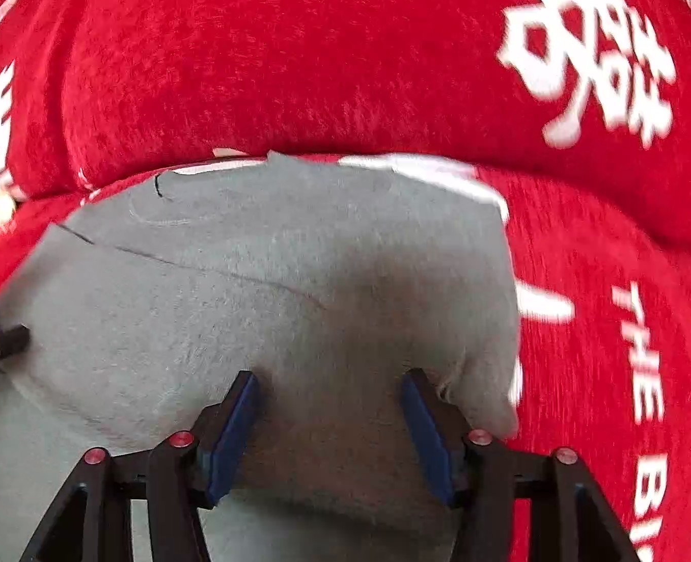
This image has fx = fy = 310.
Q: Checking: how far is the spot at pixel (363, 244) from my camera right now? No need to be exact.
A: Approximately 18 centimeters.
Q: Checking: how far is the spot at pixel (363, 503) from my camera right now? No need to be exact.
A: Approximately 9 centimeters.
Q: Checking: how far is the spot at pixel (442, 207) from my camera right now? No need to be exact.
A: Approximately 20 centimeters.
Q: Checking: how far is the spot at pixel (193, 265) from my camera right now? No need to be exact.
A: Approximately 18 centimeters.
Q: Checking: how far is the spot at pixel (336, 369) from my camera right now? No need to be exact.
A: Approximately 13 centimeters.
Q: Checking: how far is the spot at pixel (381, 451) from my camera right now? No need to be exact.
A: Approximately 10 centimeters.
